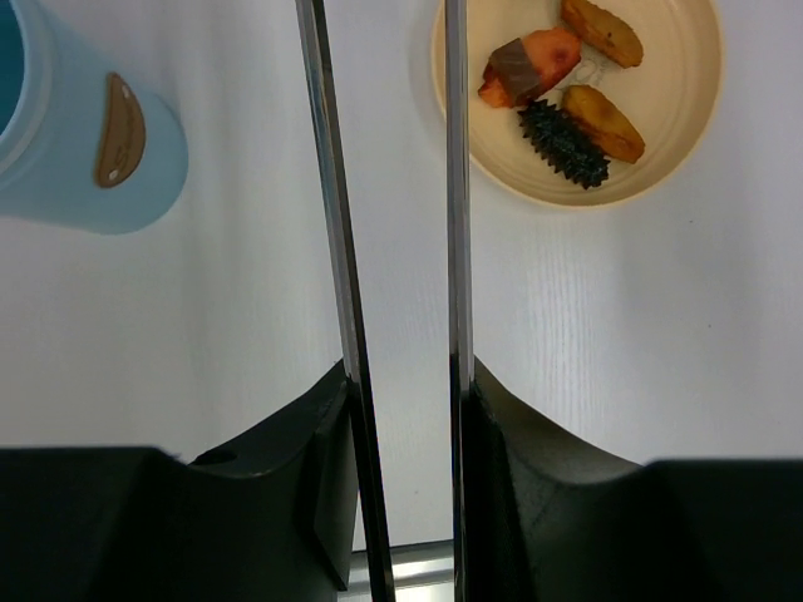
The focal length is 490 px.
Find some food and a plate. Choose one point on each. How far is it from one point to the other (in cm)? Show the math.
Food: at (586, 105), depth ≈ 32.9 cm
Plate: at (668, 94), depth ≈ 34.5 cm
Difference in the image plane ≈ 6.6 cm
Depth difference = 34.5 - 32.9 = 1.6 cm
Total distance = √(difference in the image plane² + depth difference²) = √(6.6² + 1.6²) = 6.8 cm
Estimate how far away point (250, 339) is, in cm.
34.3
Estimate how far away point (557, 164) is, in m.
0.336
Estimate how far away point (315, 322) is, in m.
0.345
